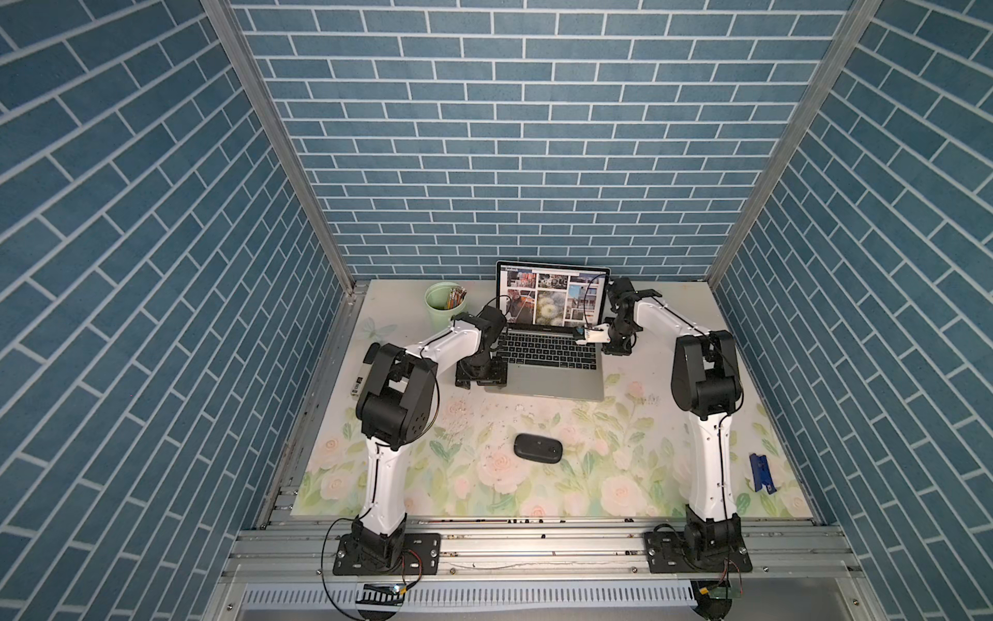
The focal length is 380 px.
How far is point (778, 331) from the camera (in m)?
0.959
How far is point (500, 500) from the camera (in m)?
0.819
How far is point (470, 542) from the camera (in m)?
0.775
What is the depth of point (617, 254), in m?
1.176
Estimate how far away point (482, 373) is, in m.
0.867
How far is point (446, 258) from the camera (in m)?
1.197
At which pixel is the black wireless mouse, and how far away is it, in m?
(528, 446), 0.872 m
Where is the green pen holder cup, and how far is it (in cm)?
(443, 300), 104.4 cm
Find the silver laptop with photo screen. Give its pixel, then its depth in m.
(542, 307), 1.064 m
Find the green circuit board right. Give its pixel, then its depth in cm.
(716, 590), 72.5 cm
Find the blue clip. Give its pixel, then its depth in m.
(760, 466), 0.856 m
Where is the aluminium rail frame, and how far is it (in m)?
(471, 550), 0.771 m
